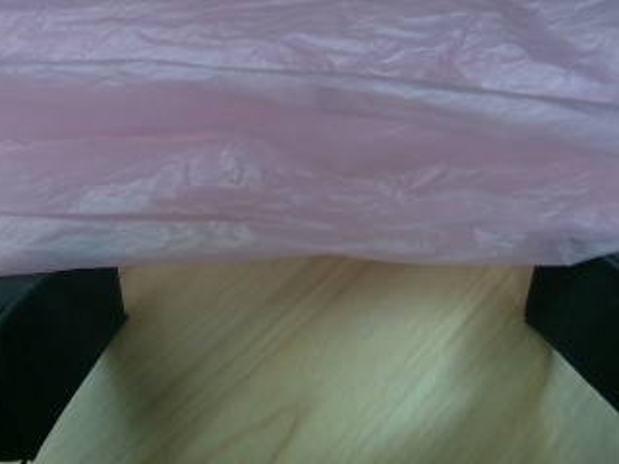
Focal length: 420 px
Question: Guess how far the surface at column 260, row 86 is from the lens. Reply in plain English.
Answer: About 10.6 cm from the camera.

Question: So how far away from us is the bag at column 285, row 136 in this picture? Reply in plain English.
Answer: 10.2 cm or so.

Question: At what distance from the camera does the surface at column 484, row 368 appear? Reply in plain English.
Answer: Approximately 9.5 cm.

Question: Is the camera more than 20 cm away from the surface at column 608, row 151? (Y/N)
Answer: N

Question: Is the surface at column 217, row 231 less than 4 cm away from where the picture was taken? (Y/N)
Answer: N

